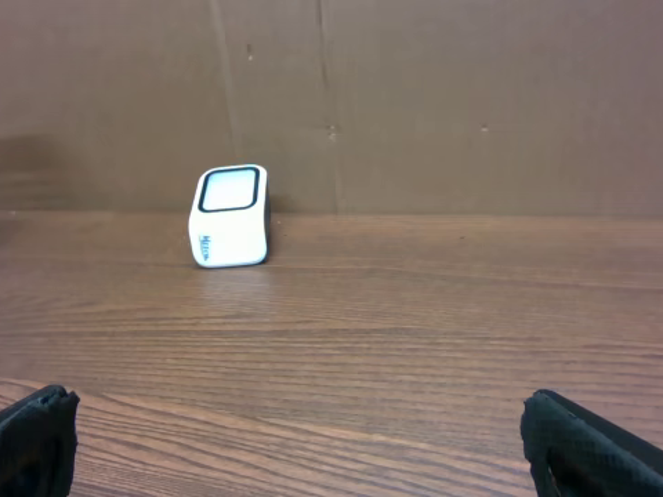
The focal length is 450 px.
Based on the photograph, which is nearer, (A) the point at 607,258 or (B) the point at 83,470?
(B) the point at 83,470

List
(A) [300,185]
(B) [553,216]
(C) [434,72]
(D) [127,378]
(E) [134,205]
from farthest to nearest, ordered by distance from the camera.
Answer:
(E) [134,205] → (A) [300,185] → (B) [553,216] → (C) [434,72] → (D) [127,378]

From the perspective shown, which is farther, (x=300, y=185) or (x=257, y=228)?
(x=300, y=185)

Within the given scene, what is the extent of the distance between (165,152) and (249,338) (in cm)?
39.7

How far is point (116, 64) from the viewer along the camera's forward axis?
0.62 meters

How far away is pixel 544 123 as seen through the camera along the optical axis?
534 millimetres

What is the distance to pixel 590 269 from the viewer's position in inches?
18.23

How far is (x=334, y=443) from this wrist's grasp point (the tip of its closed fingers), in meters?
0.23

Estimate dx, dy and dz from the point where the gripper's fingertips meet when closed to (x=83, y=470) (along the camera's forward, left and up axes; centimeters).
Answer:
(19.7, 16.2, -11.5)

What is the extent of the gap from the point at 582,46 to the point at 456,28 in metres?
0.13

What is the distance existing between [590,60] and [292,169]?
0.38 m

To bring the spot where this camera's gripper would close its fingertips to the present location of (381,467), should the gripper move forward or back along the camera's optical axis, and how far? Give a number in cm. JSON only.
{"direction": "forward", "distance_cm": 18.5}

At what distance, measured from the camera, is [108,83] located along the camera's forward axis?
2.106ft

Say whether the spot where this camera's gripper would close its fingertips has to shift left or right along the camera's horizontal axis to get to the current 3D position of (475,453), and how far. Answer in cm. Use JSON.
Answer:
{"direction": "right", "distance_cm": 9.5}

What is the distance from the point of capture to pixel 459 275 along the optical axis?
1.557ft

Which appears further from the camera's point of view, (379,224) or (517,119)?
(379,224)

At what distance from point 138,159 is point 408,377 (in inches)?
21.79

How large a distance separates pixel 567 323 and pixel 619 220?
24.2 centimetres

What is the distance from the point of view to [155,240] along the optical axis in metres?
0.62

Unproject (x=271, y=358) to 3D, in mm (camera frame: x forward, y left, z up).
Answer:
(379, 51, -93)

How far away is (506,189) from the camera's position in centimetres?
58.0

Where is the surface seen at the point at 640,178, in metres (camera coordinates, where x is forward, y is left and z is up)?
(0.538, -0.361, 0.082)

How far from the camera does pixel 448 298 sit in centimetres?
43.7

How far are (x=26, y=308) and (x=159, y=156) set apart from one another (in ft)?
0.97

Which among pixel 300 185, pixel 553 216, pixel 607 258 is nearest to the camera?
pixel 607 258

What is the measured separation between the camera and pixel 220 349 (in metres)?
0.39

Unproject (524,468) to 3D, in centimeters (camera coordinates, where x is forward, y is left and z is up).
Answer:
(27.3, -11.5, -13.2)
